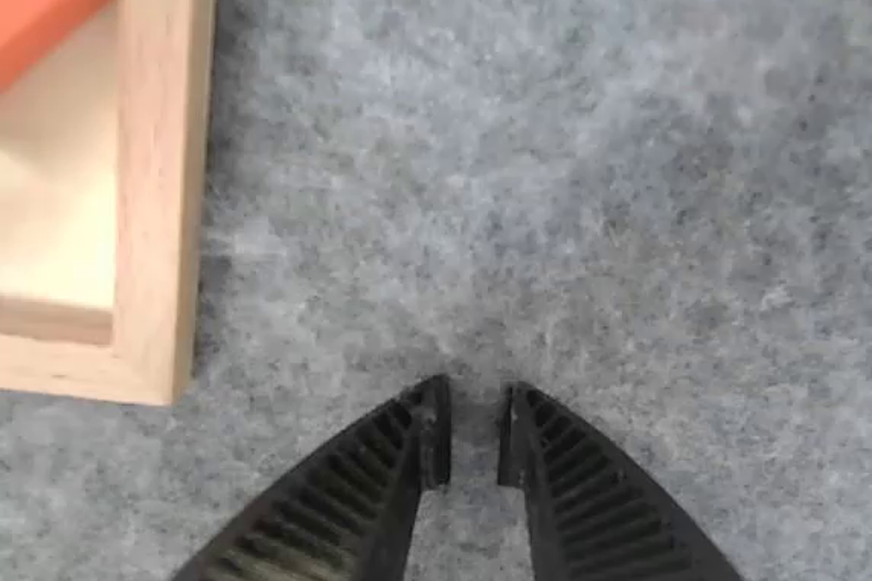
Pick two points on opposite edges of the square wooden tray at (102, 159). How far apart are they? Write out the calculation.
Physical span ≈ 5.7 cm
Opposite edges: (86, 395), (110, 6)
Span in the image = √((110 - 86)² + (395 - 6)²) = 390 px
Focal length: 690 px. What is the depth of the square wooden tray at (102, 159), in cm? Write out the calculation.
Depth = focal length × physical span / span in the image = 690 × 5.7 / 390 = 10.1 cm
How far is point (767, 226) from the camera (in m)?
0.114
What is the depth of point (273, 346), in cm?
11.5
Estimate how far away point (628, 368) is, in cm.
11.9
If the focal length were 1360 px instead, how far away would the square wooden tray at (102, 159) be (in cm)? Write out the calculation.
Depth = focal length × physical span / span in the image = 1360 × 5.7 / 390 = 19.9 cm
